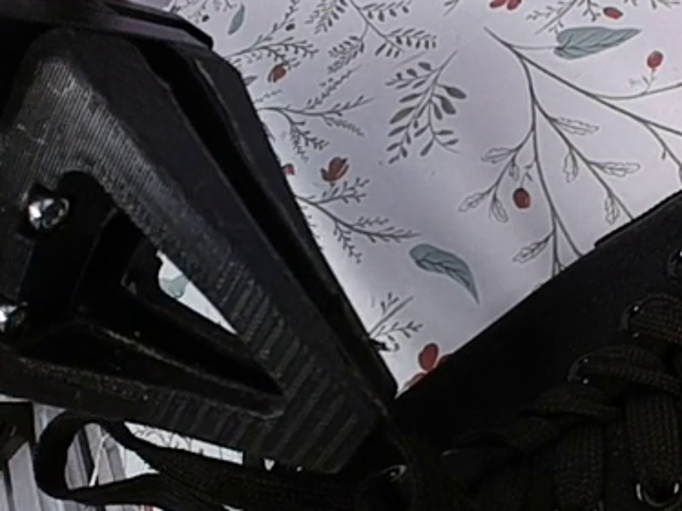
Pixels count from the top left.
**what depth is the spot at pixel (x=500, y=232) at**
195 millimetres

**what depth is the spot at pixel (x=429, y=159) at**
223 millimetres

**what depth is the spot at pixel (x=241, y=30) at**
336 millimetres

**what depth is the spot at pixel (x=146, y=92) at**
93 millimetres

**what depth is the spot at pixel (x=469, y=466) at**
110 millimetres

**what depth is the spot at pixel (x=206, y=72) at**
114 millimetres

